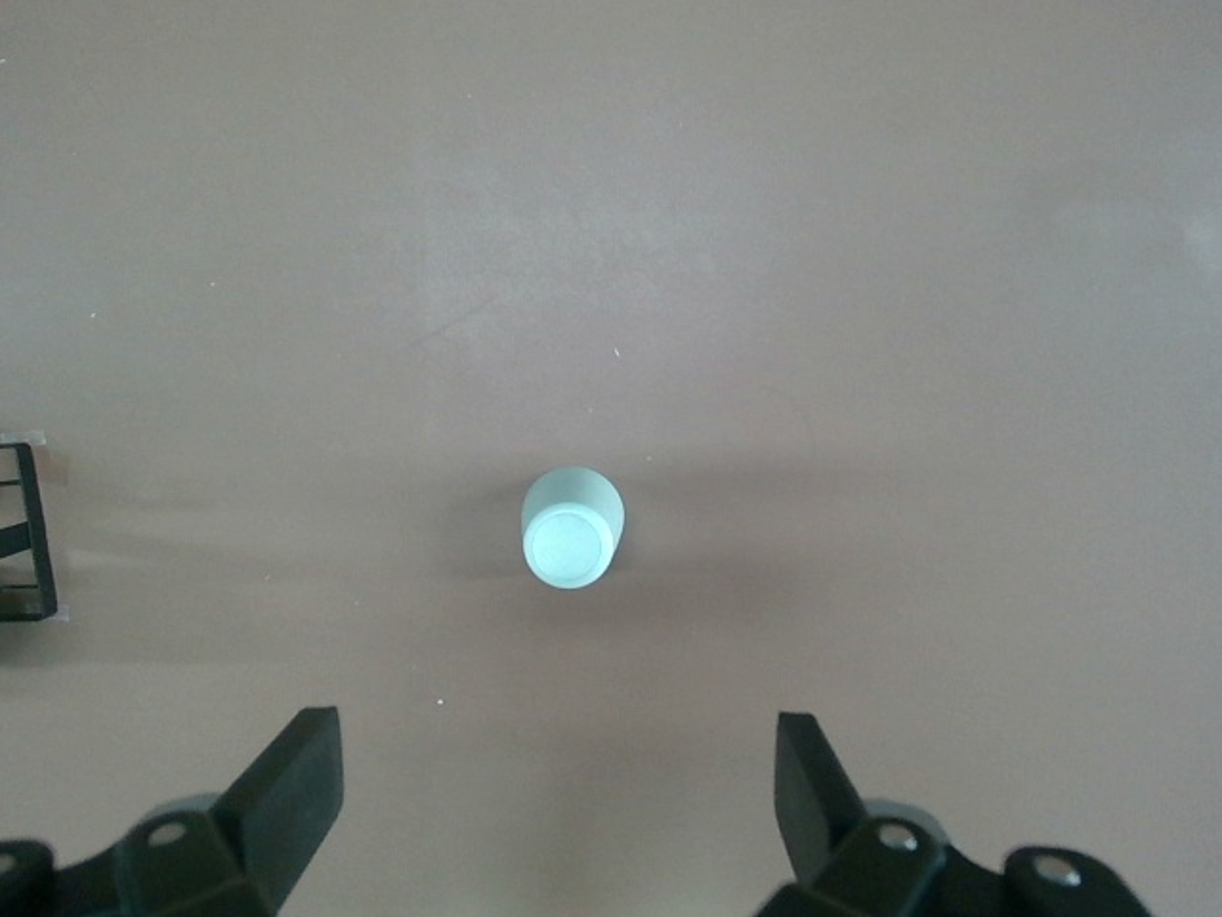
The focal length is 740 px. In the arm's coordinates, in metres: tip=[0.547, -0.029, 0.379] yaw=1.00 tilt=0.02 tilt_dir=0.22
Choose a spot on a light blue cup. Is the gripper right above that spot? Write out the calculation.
Light blue cup: pixel (569, 507)
Spot straight below the gripper: (589, 485)
Offset right in the image ≈ -0.011 m
Offset up in the image ≈ -0.006 m
Image right, in the arm's axes = (cos(yaw), sin(yaw)) = (cos(1.00), sin(1.00)) = (0.540, 0.841)
Image up, in the arm's axes = (-sin(yaw), cos(yaw)) = (-0.841, 0.540)
Move = offset right × image right + offset up × image up = -0.011 × (0.540, 0.841) + (-0.006) × (-0.841, 0.540) = (-0.001, -0.012) m
New position = tip + move = (0.547, -0.029) + (-0.001, -0.012) = (0.546, -0.041) m
Length of the move = √((-0.001)² + (-0.012)²) = 0.012 m
Lined up (within 0.02 m)? 0.012 < 0.02, so yes
